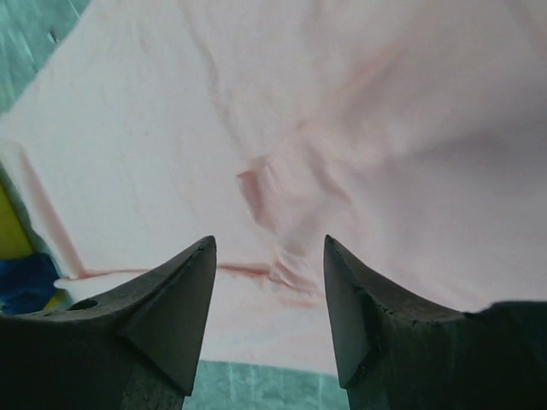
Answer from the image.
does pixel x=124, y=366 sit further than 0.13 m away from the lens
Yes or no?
No.
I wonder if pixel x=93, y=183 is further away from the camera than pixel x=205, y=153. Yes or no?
Yes.
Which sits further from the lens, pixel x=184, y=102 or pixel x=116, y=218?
pixel x=116, y=218
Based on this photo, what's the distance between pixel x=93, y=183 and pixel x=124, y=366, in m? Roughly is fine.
0.36
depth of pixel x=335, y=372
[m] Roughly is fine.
0.27
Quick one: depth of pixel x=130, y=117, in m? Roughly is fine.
0.30
